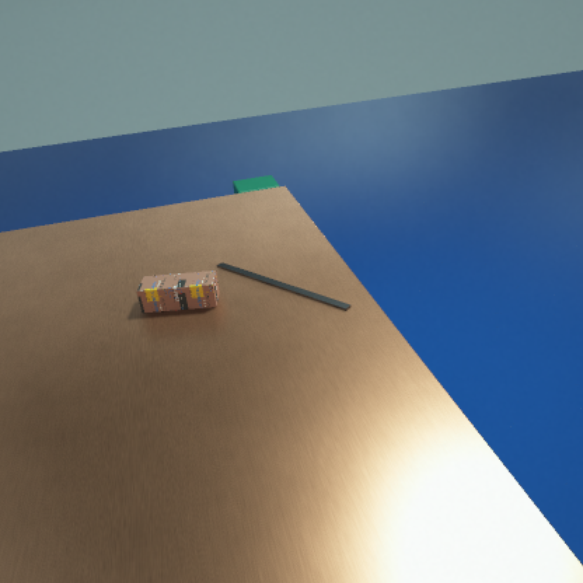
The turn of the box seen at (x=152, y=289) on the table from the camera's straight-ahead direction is 88 deg.
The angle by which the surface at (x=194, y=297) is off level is 90 deg.
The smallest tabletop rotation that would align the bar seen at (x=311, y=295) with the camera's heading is 47 deg.
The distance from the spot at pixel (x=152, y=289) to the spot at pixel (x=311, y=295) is 195 millimeters.
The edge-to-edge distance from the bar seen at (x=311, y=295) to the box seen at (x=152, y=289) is 48 millimeters.
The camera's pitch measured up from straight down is 61 deg.
